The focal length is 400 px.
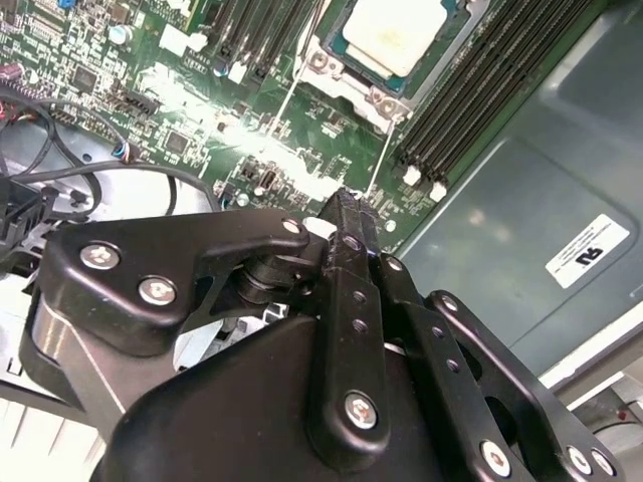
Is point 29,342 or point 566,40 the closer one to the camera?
point 29,342

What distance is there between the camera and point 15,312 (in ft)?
0.680

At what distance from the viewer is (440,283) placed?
8.92 inches

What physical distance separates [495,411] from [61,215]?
26.9 cm

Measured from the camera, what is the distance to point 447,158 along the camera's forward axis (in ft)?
0.810

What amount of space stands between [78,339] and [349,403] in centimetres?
4.5

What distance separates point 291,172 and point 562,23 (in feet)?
0.554

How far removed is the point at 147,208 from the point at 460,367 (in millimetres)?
252

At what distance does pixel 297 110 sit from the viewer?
233 mm

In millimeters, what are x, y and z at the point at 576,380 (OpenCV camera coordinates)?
(88, 48, 135)

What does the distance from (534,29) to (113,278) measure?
0.239m

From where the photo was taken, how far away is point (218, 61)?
202mm

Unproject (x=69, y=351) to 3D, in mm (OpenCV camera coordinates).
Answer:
(-43, 19, 68)

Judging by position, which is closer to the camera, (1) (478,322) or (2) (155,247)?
(2) (155,247)

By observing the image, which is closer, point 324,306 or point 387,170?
point 324,306

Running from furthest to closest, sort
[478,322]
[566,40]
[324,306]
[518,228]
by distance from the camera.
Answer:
[566,40] > [518,228] > [478,322] > [324,306]

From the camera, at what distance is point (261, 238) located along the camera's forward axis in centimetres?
10.4

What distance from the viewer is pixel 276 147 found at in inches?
9.63

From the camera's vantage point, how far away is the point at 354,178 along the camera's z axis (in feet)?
0.838

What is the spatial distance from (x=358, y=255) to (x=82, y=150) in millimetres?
223

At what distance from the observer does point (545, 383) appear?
0.446 ft

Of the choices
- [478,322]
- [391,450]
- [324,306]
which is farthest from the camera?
[478,322]

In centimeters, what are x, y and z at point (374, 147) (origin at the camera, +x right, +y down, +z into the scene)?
(3.4, -5.7, 24.5)
